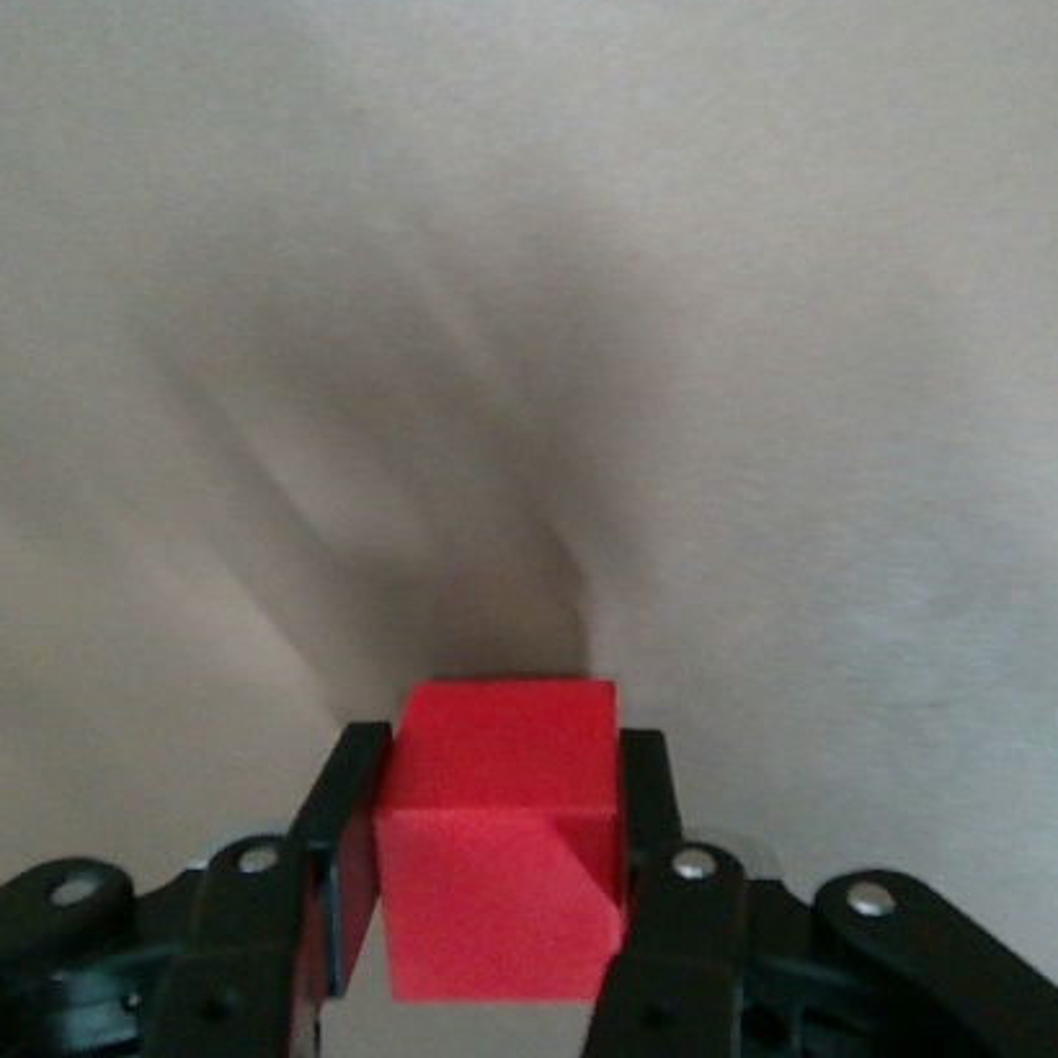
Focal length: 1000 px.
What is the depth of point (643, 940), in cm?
9.7
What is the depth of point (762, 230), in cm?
15.4
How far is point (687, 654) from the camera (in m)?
0.171
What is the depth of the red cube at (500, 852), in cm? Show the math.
Actual size: about 4.6 cm
Opposite edges: (500, 682), (500, 1002)
Size in the image = 1002 - 682 = 320 px
Depth = focal length * actual size / size in the image = 1000 * 4.6 / 320 = 14.4 cm
